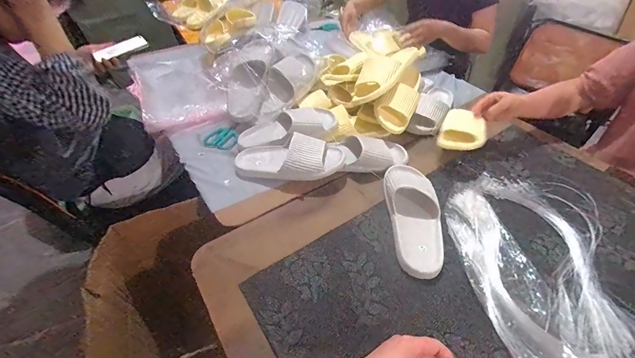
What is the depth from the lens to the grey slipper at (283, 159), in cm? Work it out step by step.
Opposite edges: (235, 157), (345, 157)
Actual size across the line of sight ~ 25.9 cm
Size in the image = 345 - 235 = 110 px
Focal length ~ 310 px
Depth = focal length * actual size / size in the image = 310 * 25.9 / 110 = 73.0 cm
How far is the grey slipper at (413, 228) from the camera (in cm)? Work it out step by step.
Opposite edges: (403, 164), (427, 279)
Actual size across the line of sight ~ 24.2 cm
Size in the image = sqrt((427 - 403)**2 + (279 - 164)**2) = 117 px
Depth = focal length * actual size / size in the image = 310 * 24.2 / 117 = 64.1 cm
